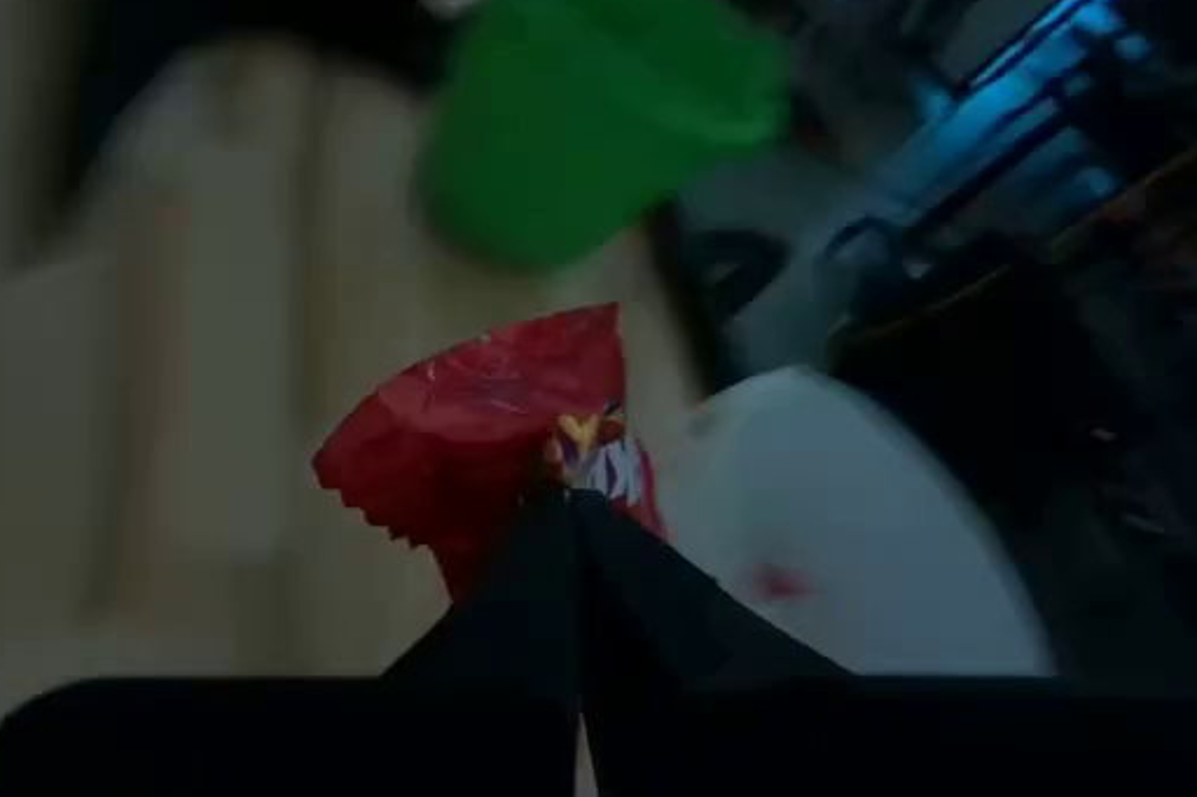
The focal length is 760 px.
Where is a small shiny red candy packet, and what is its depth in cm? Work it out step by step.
Location: (499, 419)
Edges: (348, 503), (622, 418)
Span in pixels = sqrt((622 - 348)**2 + (503 - 418)**2) = 287 px
Actual span ~ 4.6 cm
Distance = focal length * actual span / span in pixels = 760 * 4.6 / 287 = 12.2 cm
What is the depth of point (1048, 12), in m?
3.304
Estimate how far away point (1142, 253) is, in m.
2.244
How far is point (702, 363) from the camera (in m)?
0.459
